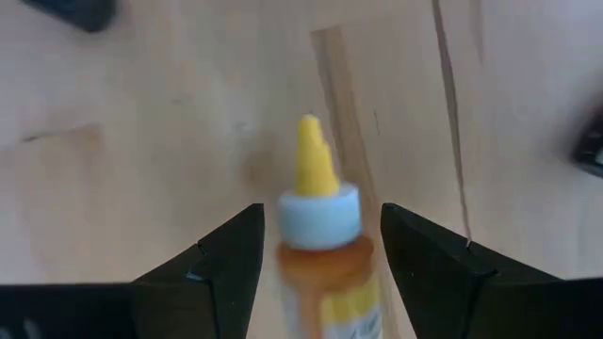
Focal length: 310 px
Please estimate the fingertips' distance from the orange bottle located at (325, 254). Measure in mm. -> ~12mm
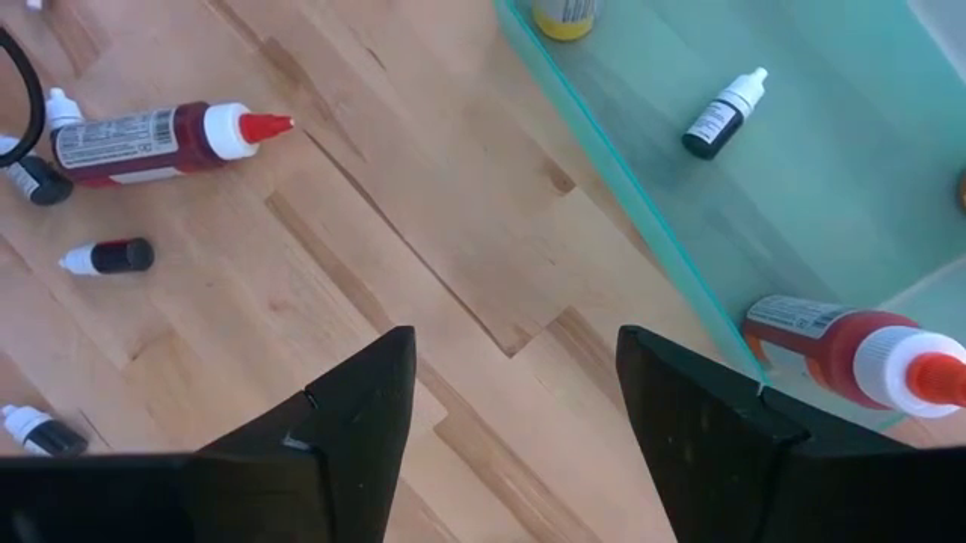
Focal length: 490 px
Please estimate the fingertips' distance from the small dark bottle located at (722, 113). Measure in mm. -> ~185mm
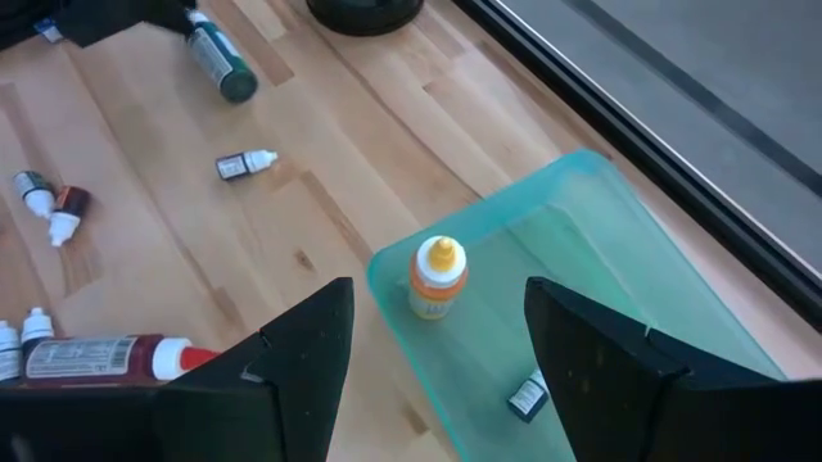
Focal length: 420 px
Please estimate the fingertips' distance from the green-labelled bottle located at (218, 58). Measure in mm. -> ~359mm
